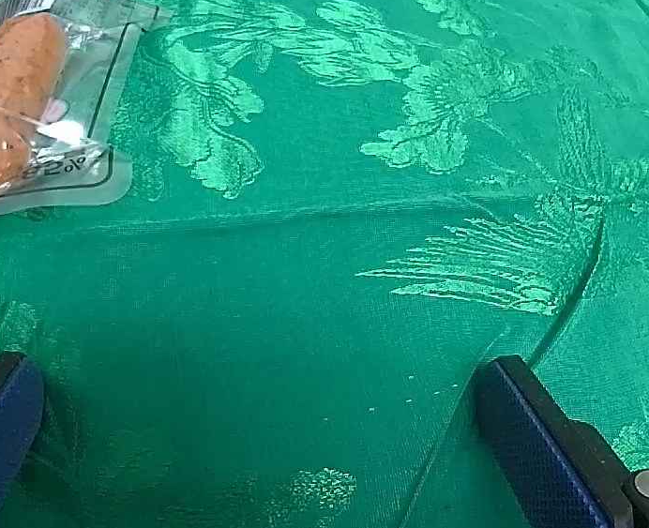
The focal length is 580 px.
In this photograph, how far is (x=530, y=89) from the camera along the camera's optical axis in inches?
6.97

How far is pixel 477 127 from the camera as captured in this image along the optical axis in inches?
6.49

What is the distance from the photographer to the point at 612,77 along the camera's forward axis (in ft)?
0.614

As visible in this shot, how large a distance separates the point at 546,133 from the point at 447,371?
86mm

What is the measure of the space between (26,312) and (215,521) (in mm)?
64

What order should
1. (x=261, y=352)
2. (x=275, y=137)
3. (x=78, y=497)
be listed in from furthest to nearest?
1. (x=275, y=137)
2. (x=261, y=352)
3. (x=78, y=497)

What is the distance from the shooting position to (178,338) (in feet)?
0.402

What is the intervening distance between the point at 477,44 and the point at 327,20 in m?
0.053

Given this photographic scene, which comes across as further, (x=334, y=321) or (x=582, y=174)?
(x=582, y=174)

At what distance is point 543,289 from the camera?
13.7cm

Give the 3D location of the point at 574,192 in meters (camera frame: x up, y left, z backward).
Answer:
(0.019, -0.072, -0.155)

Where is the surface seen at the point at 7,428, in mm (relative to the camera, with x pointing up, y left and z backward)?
(-31, 55, -90)

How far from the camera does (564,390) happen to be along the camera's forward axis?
124 millimetres

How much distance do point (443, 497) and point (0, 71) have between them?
149mm

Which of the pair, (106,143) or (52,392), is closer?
(52,392)

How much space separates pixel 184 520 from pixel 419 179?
3.99 inches

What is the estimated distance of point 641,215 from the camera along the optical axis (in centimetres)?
15.3

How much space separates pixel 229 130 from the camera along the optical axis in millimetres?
156

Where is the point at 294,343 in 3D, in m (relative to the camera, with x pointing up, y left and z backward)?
(-0.017, 0.006, -0.124)

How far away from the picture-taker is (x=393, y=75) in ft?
0.569

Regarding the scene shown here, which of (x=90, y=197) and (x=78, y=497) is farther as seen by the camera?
(x=90, y=197)

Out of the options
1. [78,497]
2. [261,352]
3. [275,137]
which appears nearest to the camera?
[78,497]
